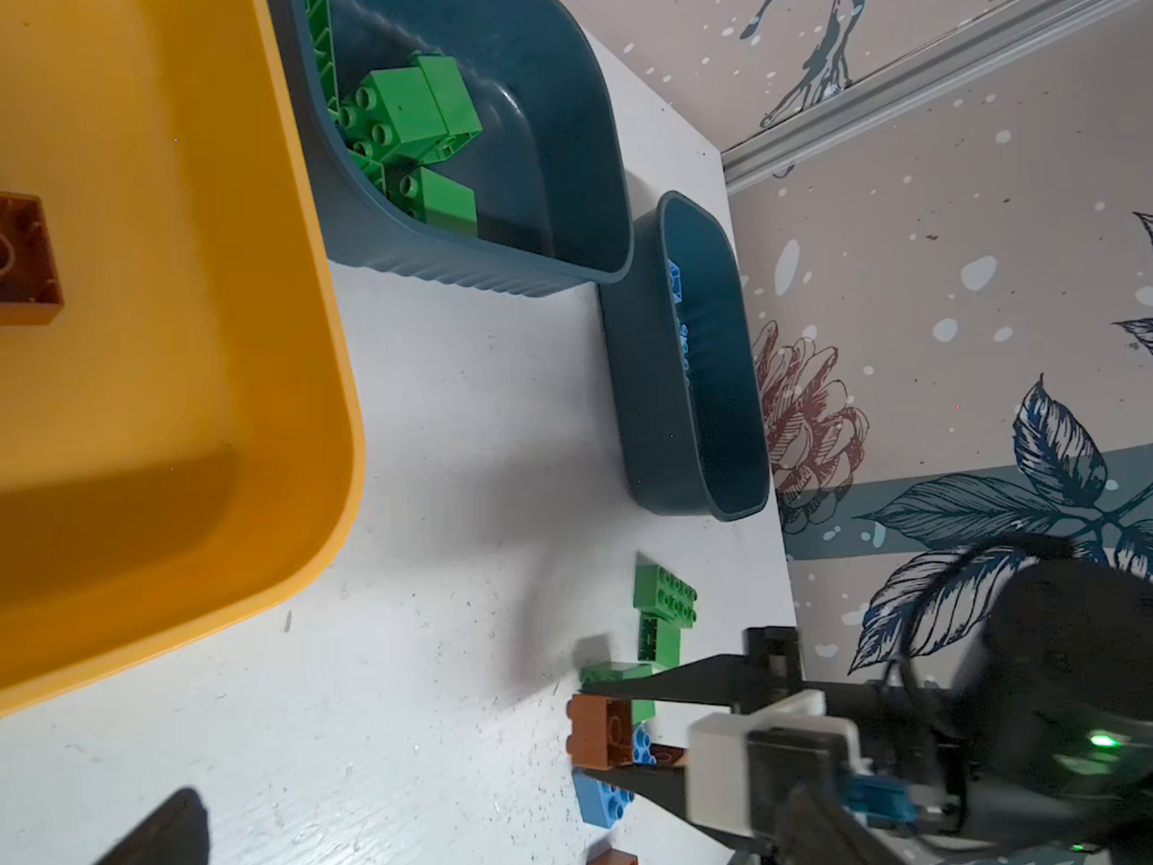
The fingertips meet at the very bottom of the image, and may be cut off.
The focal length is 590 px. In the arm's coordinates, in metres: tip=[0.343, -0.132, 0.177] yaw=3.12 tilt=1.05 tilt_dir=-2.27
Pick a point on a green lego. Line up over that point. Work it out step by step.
Green lego: pixel (441, 71)
Spot straight below the gripper: (131, 734)
Offset right in the image ≈ 0.091 m
Offset up in the image ≈ 0.303 m
Image right, in the arm's axes = (cos(yaw), sin(yaw)) = (cos(3.12), sin(3.12)) = (-1.000, 0.022)
Image up, in the arm's axes = (-sin(yaw), cos(yaw)) = (-0.022, -1.000)
Move = offset right × image right + offset up × image up = 0.091 × (-1.000, 0.022) + 0.303 × (-0.022, -1.000) = (-0.098, -0.301) m
Goal = tip + move = (0.343, -0.132) + (-0.098, -0.301) = (0.245, -0.433) m
Length of the move = √((-0.098)² + (-0.301)²) = 0.317 m
Lined up already (within 0.02 m)? 0.317 ≥ 0.02, so no
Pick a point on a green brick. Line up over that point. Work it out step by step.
Green brick: pixel (664, 596)
Spot straight below the gripper: (131, 734)
Offset right in the image ≈ 0.351 m
Offset up in the image ≈ 0.063 m
Image right, in the arm's axes = (cos(yaw), sin(yaw)) = (cos(3.12), sin(3.12)) = (-1.000, 0.022)
Image up, in the arm's axes = (-sin(yaw), cos(yaw)) = (-0.022, -1.000)
Move = offset right × image right + offset up × image up = 0.351 × (-1.000, 0.022) + 0.063 × (-0.022, -1.000) = (-0.352, -0.055) m
Goal = tip + move = (0.343, -0.132) + (-0.352, -0.055) = (-0.009, -0.187) m
Length of the move = √((-0.352)² + (-0.055)²) = 0.356 m
Lined up already (within 0.02 m)? 0.356 ≥ 0.02, so no
